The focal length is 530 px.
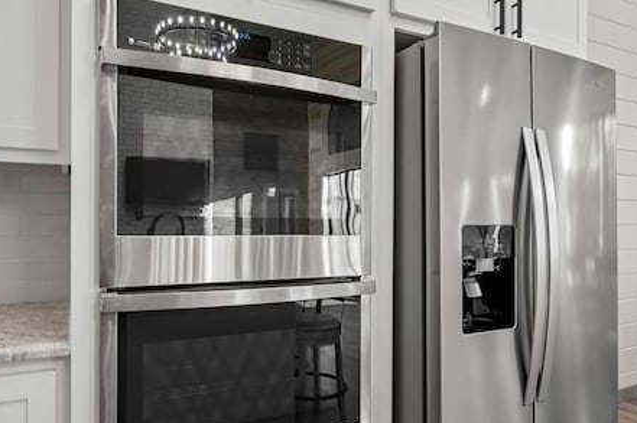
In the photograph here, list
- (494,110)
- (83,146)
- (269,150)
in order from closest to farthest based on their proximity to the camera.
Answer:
(83,146) → (269,150) → (494,110)

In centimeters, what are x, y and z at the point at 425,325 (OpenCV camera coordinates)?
(33, 35, 164)

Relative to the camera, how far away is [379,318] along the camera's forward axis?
1.66 metres

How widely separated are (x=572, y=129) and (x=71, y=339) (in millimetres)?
1776

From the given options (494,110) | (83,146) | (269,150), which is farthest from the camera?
(494,110)

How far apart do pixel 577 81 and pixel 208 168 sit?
141 centimetres

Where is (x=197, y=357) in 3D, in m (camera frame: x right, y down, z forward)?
(-0.31, 0.37, 1.32)

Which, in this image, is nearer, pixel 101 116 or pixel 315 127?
pixel 101 116

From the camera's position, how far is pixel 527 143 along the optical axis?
1779mm

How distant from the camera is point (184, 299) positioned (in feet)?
4.16

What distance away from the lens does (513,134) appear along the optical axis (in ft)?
5.82

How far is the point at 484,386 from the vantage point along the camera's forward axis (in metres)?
1.68

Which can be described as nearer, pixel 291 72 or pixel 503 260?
pixel 291 72

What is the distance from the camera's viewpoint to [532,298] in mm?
1768

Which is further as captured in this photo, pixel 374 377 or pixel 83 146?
pixel 374 377

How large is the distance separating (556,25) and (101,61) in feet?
5.72

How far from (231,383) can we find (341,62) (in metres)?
0.97

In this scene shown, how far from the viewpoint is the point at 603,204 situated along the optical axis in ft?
6.75

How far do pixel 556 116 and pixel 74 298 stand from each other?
1659mm

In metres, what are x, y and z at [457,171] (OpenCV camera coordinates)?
(0.42, -0.12, 1.65)

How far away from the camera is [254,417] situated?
1412 millimetres

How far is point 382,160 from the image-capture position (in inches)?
66.1

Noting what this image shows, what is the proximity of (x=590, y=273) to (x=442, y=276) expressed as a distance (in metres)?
0.72
